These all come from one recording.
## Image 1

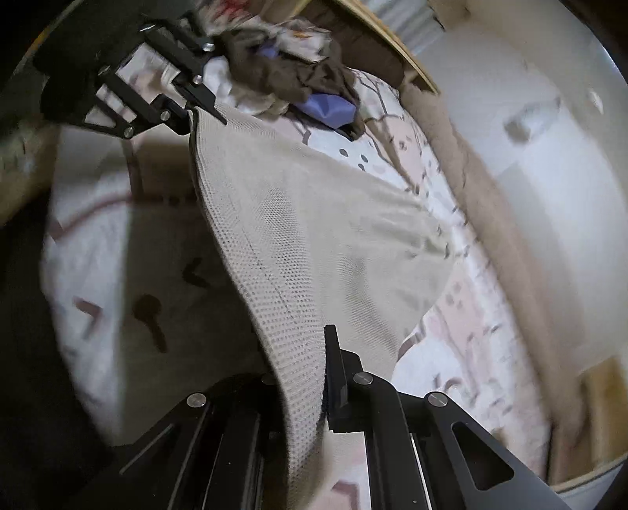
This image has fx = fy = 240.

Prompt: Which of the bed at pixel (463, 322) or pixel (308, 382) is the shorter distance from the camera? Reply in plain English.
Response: Pixel (308, 382), it seems.

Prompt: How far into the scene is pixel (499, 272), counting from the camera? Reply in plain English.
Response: That's 0.808 m.

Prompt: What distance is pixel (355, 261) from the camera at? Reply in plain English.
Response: Looks like 0.248 m.

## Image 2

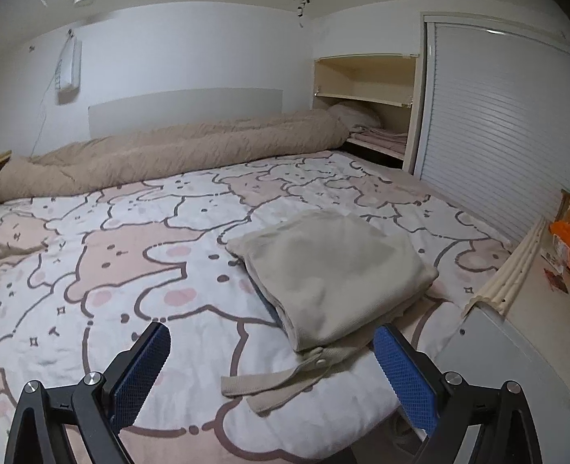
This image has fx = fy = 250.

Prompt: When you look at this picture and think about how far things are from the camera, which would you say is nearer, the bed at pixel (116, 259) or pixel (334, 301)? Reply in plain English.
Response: Pixel (334, 301), by the look of it.

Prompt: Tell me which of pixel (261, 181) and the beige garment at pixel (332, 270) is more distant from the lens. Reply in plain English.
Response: Pixel (261, 181) is the farther one.

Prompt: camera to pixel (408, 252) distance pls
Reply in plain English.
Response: Approximately 0.417 m.

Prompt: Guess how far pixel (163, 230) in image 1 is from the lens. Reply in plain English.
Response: Depth: 0.148 m.

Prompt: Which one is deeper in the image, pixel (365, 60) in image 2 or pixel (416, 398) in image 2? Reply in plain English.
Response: My answer is pixel (365, 60) in image 2.

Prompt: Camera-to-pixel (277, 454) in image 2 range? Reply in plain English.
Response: Depth: 0.196 m.

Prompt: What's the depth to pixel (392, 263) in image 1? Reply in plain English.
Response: About 0.287 m from the camera.

